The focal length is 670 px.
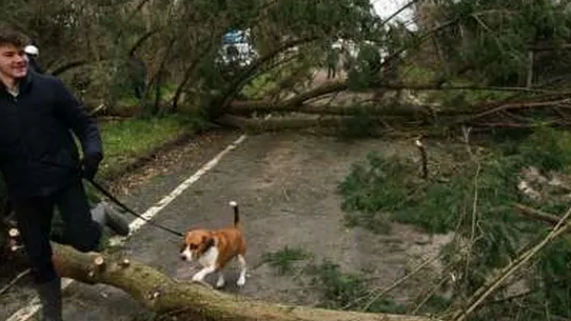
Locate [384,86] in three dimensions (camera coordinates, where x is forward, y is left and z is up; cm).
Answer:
(1142, -171, 128)

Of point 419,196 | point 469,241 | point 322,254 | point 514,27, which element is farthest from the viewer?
point 514,27

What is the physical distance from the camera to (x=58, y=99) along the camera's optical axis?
451 centimetres

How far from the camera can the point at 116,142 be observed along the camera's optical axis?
1150cm

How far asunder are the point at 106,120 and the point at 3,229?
333 inches

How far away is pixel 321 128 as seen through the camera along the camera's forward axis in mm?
12553

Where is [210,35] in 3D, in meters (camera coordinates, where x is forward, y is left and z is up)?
(11.97, 1.34, 2.24)

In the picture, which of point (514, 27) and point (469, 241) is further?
point (514, 27)

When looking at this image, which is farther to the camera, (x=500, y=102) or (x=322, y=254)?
(x=500, y=102)

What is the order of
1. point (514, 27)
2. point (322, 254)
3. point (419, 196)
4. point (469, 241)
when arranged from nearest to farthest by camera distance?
point (469, 241)
point (322, 254)
point (419, 196)
point (514, 27)

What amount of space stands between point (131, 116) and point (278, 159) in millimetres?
4634

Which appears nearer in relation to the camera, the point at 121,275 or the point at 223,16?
the point at 121,275

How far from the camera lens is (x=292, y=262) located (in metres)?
5.98

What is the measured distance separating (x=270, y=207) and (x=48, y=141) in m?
3.71

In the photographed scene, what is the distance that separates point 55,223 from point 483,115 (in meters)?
7.21

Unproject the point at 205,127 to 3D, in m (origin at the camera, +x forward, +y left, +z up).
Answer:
(13.49, 1.57, 0.66)

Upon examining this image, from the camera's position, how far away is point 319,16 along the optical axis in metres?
10.9

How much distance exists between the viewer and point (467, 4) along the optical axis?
10.6 metres

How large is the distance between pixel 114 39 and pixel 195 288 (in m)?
8.31

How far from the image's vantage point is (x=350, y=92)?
1175 cm

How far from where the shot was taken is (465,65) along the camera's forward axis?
11.0m

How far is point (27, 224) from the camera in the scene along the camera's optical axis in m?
4.60

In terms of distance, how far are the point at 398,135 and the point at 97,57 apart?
19.2 ft
